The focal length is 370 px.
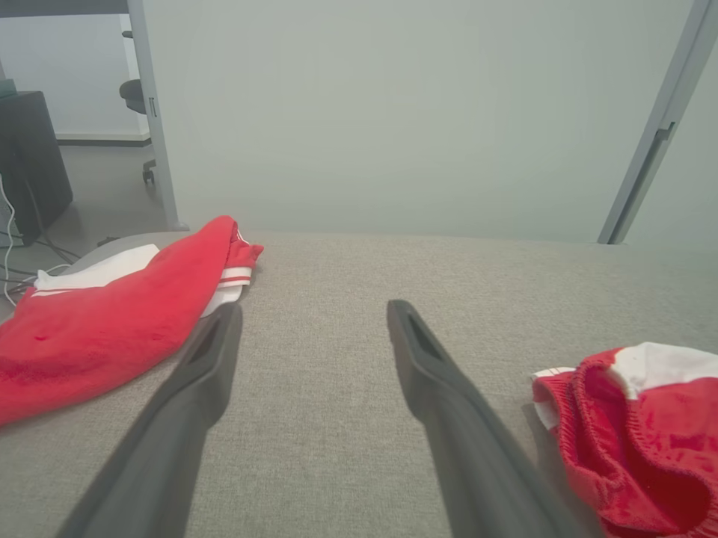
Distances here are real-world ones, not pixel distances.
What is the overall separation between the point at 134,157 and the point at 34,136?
3.656 feet

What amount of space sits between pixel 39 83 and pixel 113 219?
174.7cm

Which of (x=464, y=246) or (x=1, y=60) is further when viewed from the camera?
(x=1, y=60)

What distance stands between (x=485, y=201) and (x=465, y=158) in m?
0.108

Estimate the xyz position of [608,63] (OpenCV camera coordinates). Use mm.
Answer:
(456, -378, 719)

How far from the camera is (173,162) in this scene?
761 mm

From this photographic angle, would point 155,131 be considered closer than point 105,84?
Yes

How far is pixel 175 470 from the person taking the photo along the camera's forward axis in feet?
0.190

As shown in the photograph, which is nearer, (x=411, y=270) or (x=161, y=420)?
(x=161, y=420)

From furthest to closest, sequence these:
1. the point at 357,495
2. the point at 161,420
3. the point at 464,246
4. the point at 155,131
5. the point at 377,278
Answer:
1. the point at 155,131
2. the point at 464,246
3. the point at 377,278
4. the point at 357,495
5. the point at 161,420

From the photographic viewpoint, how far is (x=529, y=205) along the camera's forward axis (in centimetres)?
84.8

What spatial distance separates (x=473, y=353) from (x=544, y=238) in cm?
68.4

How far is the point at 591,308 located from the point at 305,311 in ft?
0.915

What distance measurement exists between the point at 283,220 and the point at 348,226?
14.9cm

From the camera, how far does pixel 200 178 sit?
0.781m

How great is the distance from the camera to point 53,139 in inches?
54.79

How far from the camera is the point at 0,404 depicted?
20.3cm

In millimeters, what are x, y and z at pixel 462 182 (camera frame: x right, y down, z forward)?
(216, -182, 815)

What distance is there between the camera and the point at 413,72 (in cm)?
70.7

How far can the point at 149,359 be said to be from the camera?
253 mm

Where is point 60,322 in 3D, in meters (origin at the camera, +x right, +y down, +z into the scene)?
(-0.224, 0.040, 0.250)

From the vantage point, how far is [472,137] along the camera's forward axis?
771 mm

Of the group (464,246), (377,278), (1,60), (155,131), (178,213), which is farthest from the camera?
(1,60)
